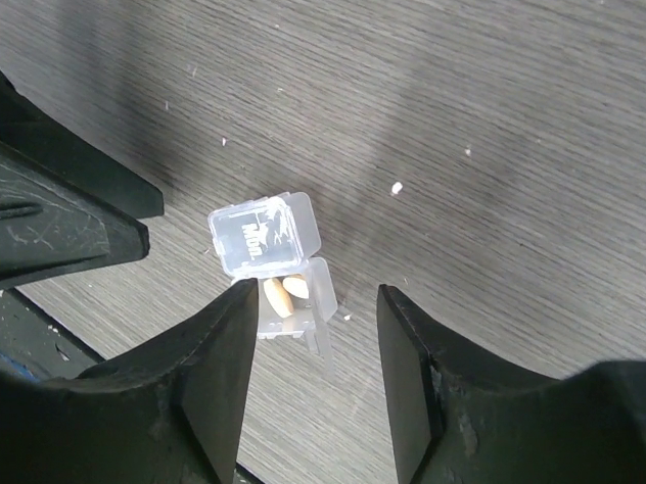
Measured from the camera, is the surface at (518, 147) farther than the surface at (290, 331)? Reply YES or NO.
NO
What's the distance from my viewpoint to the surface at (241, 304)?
4.8 inches
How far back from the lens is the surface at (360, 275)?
7.3 inches
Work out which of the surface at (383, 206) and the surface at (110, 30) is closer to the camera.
the surface at (383, 206)
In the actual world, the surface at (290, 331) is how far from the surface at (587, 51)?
5.5 inches
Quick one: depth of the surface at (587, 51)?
5.2 inches
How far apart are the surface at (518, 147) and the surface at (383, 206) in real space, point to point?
2.1 inches
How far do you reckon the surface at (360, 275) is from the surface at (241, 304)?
2.9 inches
